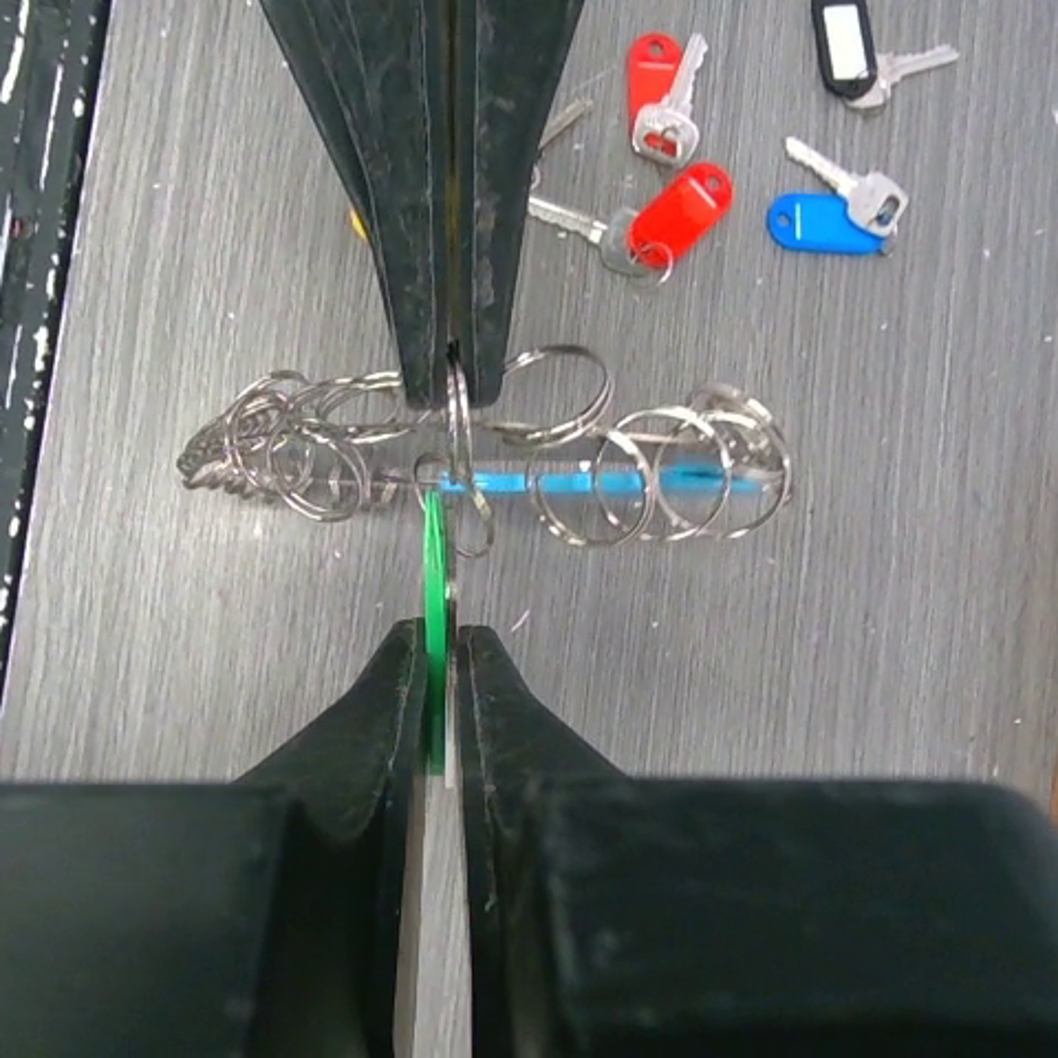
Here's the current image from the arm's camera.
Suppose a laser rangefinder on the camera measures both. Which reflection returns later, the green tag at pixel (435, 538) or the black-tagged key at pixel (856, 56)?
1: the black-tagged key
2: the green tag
1: the black-tagged key

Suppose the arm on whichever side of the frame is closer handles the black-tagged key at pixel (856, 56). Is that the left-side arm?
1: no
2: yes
1: no

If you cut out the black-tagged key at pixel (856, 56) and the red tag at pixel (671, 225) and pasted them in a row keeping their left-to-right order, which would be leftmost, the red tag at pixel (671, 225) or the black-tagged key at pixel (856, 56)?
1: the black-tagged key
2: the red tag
2: the red tag

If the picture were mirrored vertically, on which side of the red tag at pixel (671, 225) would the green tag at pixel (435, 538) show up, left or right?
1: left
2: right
1: left

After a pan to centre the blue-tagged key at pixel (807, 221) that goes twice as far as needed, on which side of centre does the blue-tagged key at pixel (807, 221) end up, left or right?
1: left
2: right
1: left

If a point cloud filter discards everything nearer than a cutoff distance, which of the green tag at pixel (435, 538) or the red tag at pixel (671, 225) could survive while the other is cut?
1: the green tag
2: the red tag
2: the red tag

